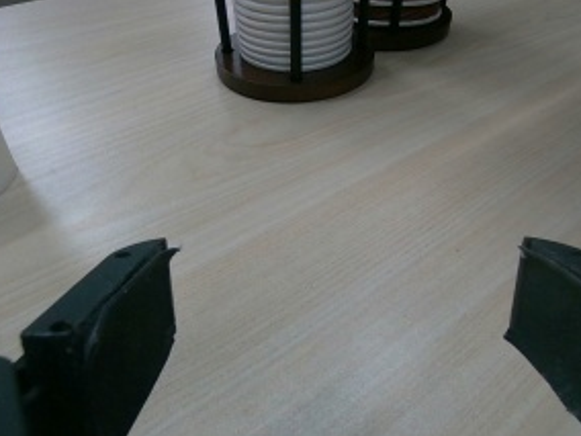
- Quick one: the spot at x=50, y=146 or the spot at x=369, y=400, which is farther out from the camera?
- The spot at x=50, y=146 is more distant.
- Distance, the spot at x=224, y=375 to the spot at x=50, y=146?
- approx 0.177 metres
- Of the spot at x=248, y=154 and the spot at x=250, y=218, which one is farther from the camera?
- The spot at x=248, y=154 is further.
- The spot at x=224, y=375 — depth?
- Estimated at 0.144 metres.
- Estimate the distance from the camera to the spot at x=459, y=146.
- 0.234 metres from the camera.
- What's the depth of the spot at x=88, y=361 in this frame?
- The depth is 0.065 metres.
